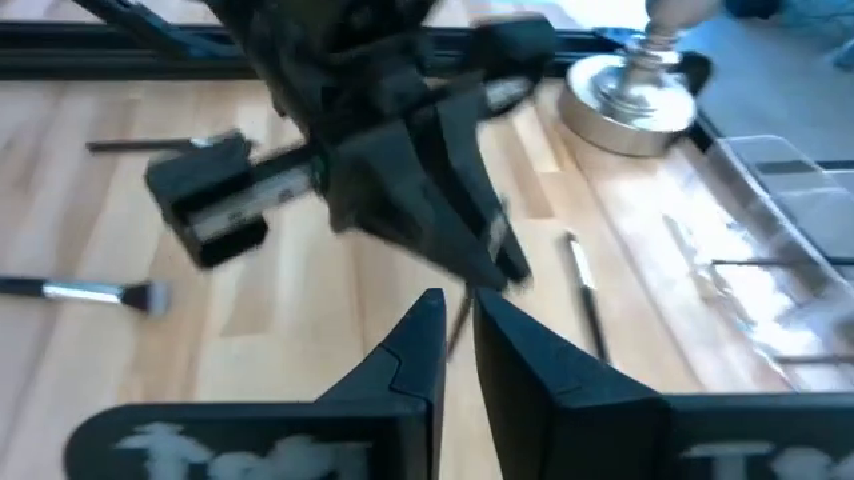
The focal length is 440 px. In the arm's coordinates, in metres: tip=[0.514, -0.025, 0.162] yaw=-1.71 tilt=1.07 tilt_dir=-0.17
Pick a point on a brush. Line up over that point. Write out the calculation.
Brush: pixel (143, 295)
Spot straight below the gripper: (427, 467)
Error right in the picture ≈ -0.178 m
Error up in the picture ≈ 0.089 m
Picture right, in the arm's axes = (cos(yaw), sin(yaw)) = (cos(-1.71), sin(-1.71)) = (-0.139, -0.990)
Picture up, in the arm's axes = (-sin(yaw), cos(yaw)) = (0.990, -0.139)
Move = error right * picture right + error up * picture up = -0.178 * (-0.139, -0.990) + 0.089 * (0.990, -0.139) = (0.113, 0.164) m
Target = tip + move = (0.514, -0.025) + (0.113, 0.164) = (0.627, 0.139) m
Length of the move = sqrt(0.113^2 + 0.164^2) = 0.199 m
Lined up to begin with (within 0.02 m)? 0.199 >= 0.02, so no
